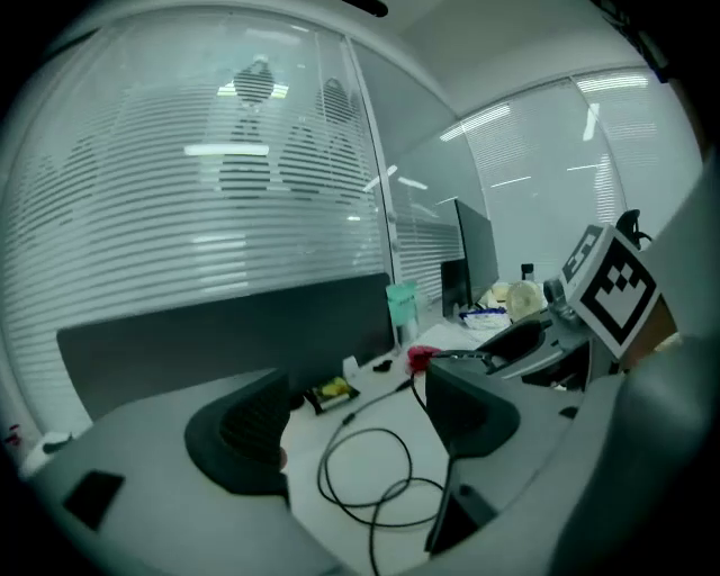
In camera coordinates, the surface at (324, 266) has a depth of 443 millimetres.
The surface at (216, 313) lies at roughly 253 millimetres from the camera.
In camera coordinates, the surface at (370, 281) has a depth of 457 millimetres.
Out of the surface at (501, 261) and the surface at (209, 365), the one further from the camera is the surface at (501, 261).
